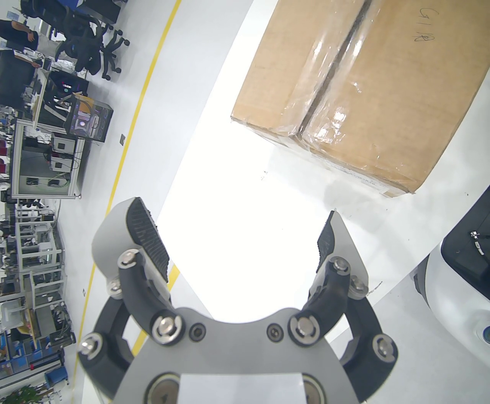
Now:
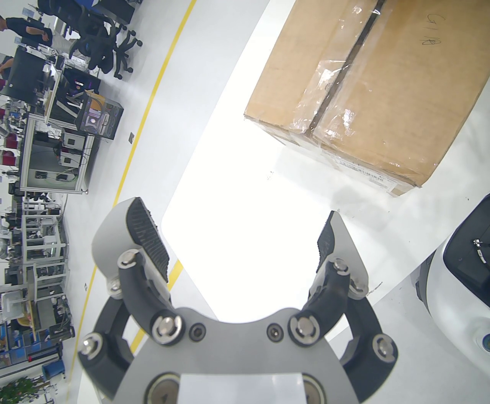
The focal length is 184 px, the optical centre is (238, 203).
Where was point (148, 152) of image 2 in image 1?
[140, 154]
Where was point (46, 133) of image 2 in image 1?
[36, 138]
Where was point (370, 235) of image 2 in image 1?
[365, 236]
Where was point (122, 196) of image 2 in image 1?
[116, 199]
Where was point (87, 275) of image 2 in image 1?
[85, 280]
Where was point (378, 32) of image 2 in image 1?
[367, 28]
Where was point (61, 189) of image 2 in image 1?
[54, 194]
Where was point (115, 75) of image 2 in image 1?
[103, 76]
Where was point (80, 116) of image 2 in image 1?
[69, 119]
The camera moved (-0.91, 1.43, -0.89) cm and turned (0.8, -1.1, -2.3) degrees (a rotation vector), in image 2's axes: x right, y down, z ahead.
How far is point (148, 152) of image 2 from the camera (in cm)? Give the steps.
Match in image 1: (140, 154)
Lens distortion: small
Corrected for the turn = (140, 154) rotated by (-0.8, 1.1, 2.3) degrees = (147, 153)
Parallax in x = 147 − 148 = -1 px, too small to triangulate
Depth by eye ≈ 193.3 cm
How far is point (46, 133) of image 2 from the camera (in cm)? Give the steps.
Match in image 1: (36, 138)
Lens distortion: too large to triangulate
Depth by eye ≈ 265.3 cm
